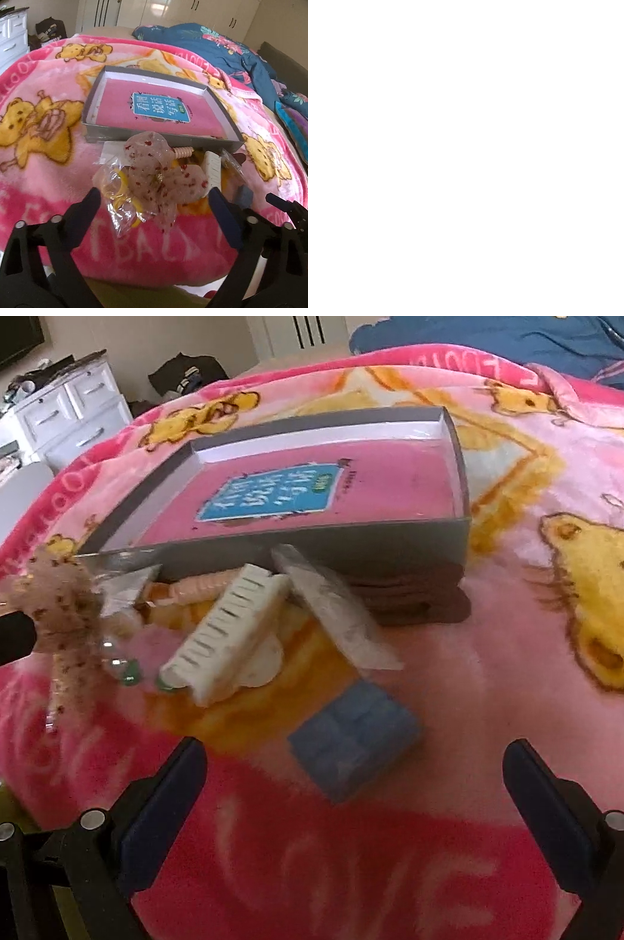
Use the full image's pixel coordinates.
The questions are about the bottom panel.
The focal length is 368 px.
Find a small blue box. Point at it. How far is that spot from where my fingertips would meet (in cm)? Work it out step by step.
Where the fingertips would meet: pixel (358, 742), depth ≈ 12.9 cm
Small blue box: pixel (354, 737), depth ≈ 13.0 cm
Ahead = object depth - fingertip depth = 13.0 - 12.9 = 0.1 cm
Right of the fingertips ≈ -0.1 cm
Down from the fingertips ≈ -0.2 cm
Distance = √(ahead² + right² + down²) = √(0.1² + (-0.1)² + (-0.2)²) = 0.2 cm
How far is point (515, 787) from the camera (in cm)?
9.5
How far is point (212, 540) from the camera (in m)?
0.205
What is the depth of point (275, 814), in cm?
13.9
